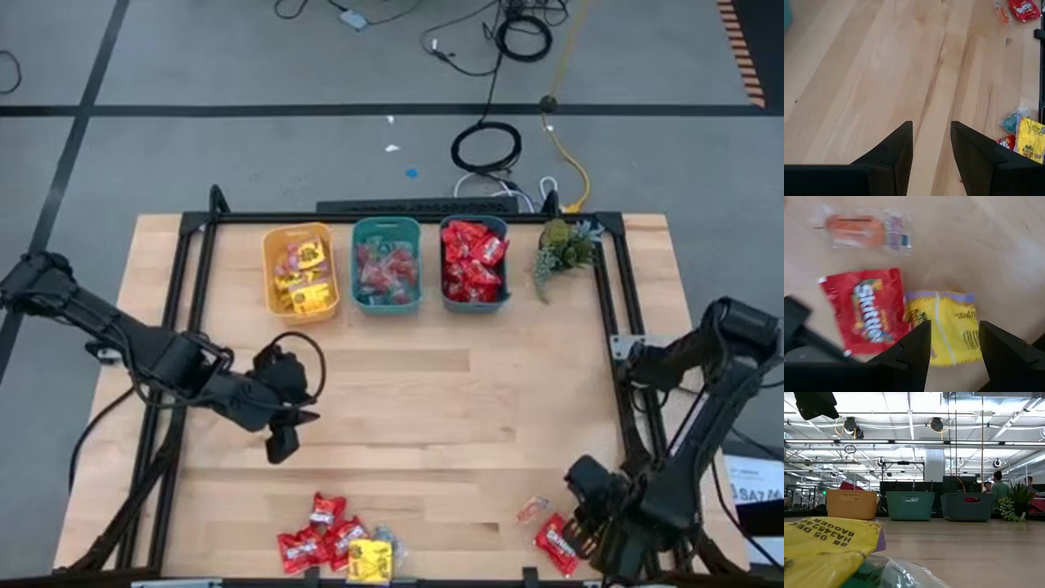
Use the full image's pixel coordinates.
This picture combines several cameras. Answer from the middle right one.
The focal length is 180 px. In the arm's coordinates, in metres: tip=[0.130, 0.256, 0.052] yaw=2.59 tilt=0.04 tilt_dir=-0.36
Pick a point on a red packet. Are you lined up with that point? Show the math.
Red packet: at (868, 310)
Where the gripper would land: (953, 301)
Gap right in the image: about -0.074 m
Gap up in the image: about -0.011 m
Image right, in the arm's axes = (cos(yaw), sin(yaw)) = (cos(2.59), sin(2.59)) = (-0.852, 0.524)
Image up, in the arm's axes = (-sin(yaw), cos(yaw)) = (-0.524, -0.852)
Move = gap right * image right + gap up * image up = -0.074 * (-0.852, 0.524) + (-0.011) * (-0.524, -0.852) = (0.069, -0.029) m
Target = tip + move = (0.130, 0.256) + (0.069, -0.029) = (0.199, 0.227) m
Distance to move = sqrt(0.069^2 + (-0.029)^2) = 0.075 m
Lined up (within 0.02 m)? 0.075 >= 0.02, so no
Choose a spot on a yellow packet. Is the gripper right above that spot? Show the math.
Yellow packet: at (949, 331)
Where the gripper would land: (953, 301)
Gap right in the image: about -0.003 m
Gap up in the image: about -0.026 m
Image right, in the arm's axes = (cos(yaw), sin(yaw)) = (cos(2.59), sin(2.59)) = (-0.852, 0.524)
Image up, in the arm's axes = (-sin(yaw), cos(yaw)) = (-0.524, -0.852)
Move = gap right * image right + gap up * image up = -0.003 * (-0.852, 0.524) + (-0.026) * (-0.524, -0.852) = (0.016, 0.021) m
Target = tip + move = (0.130, 0.256) + (0.016, 0.021) = (0.146, 0.277) m
Distance to move = sqrt(0.016^2 + 0.021^2) = 0.026 m
Lined up (within 0.02 m)? 0.026 >= 0.02, so no
